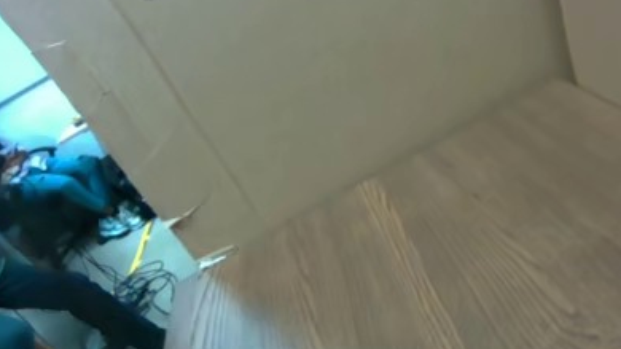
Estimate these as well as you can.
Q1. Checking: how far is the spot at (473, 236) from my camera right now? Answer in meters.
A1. 0.681

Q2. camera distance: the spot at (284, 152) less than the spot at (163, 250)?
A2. yes

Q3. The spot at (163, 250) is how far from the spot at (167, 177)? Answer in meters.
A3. 2.452

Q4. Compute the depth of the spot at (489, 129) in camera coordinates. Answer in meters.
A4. 0.881

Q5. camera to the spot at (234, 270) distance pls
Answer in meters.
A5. 0.926

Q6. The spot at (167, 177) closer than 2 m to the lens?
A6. yes

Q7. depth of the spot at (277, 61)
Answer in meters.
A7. 0.852

